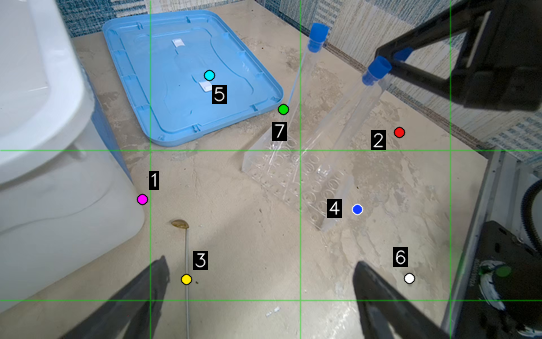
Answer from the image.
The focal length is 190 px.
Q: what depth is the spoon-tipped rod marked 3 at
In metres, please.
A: approximately 0.200 m
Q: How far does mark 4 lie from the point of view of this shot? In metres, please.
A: approximately 0.273 m
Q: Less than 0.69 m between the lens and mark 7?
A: yes
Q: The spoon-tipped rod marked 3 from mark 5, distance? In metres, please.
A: approximately 0.317 m
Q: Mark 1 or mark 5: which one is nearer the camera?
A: mark 1
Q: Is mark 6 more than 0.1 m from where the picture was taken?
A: yes
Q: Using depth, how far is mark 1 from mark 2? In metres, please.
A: approximately 0.450 m
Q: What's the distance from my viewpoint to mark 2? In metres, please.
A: approximately 0.372 m
